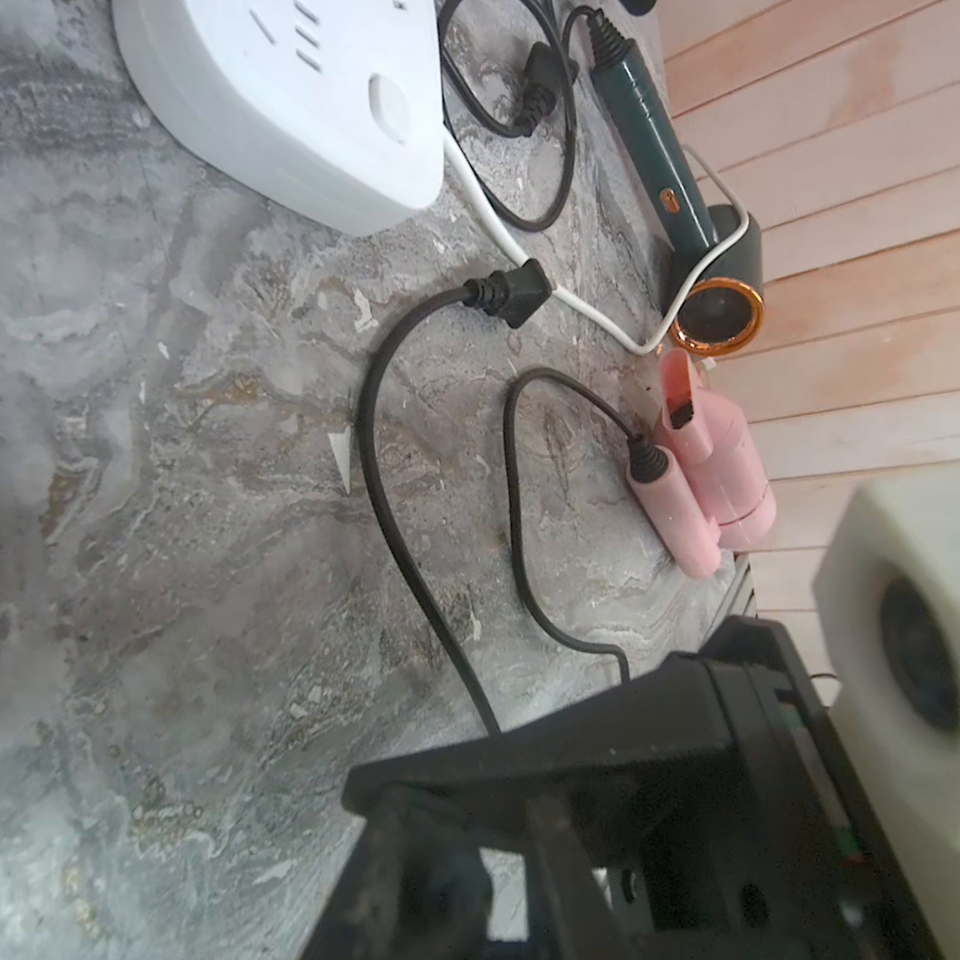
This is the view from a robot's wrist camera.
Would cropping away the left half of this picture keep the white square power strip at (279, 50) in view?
No
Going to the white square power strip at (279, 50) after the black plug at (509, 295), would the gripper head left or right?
Left
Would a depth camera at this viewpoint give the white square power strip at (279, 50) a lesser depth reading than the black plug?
Yes
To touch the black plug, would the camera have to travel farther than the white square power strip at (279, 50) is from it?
Yes
